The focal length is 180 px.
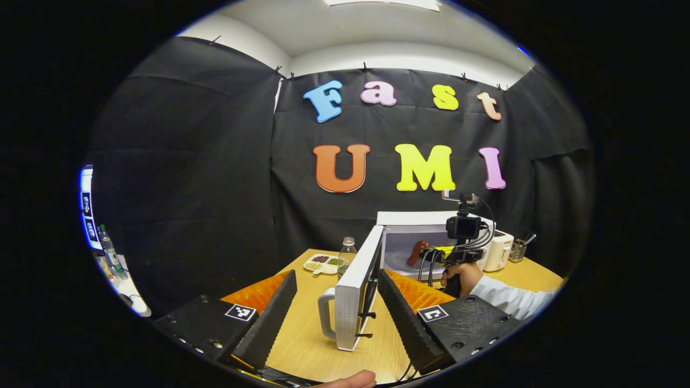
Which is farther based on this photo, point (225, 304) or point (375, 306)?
point (375, 306)

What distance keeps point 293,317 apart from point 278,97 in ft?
4.25

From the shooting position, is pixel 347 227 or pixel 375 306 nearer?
pixel 375 306

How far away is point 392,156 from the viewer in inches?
35.25

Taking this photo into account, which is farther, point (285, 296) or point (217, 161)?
point (217, 161)

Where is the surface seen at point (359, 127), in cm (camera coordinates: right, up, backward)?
(9.4, 45.7, -91.8)

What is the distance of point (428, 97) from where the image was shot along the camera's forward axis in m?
0.83

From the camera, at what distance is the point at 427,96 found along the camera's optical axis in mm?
826

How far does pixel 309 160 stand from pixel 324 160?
83mm

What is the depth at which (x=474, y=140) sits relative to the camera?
0.77 metres

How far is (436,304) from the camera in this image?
0.243 ft

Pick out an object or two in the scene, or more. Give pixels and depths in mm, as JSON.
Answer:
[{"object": "open door", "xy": [356, 285], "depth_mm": 172}]

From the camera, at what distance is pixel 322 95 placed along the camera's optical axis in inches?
36.53

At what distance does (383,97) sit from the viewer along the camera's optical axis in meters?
0.89

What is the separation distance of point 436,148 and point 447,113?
0.30 m

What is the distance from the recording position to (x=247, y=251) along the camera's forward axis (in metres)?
0.76

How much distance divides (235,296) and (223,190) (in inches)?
30.59

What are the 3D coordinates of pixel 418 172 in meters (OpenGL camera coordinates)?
(0.413, 0.152, -0.870)
